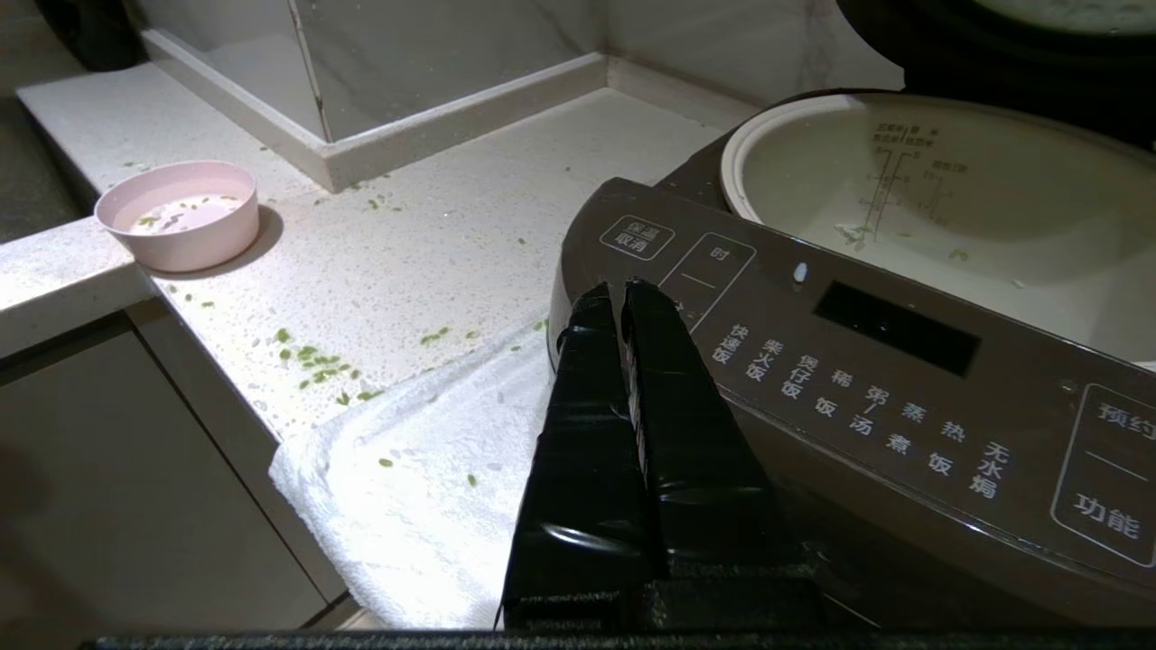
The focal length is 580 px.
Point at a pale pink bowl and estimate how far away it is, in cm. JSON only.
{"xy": [194, 237], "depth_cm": 45.9}
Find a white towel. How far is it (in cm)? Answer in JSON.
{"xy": [411, 524], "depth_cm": 32.4}
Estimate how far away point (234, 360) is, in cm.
41.9
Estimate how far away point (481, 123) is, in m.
0.676
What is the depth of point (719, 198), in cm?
28.0
